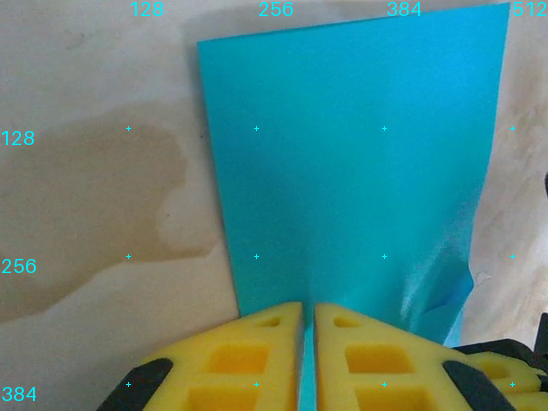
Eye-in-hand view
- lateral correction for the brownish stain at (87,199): Left.
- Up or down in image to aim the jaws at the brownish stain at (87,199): Up.
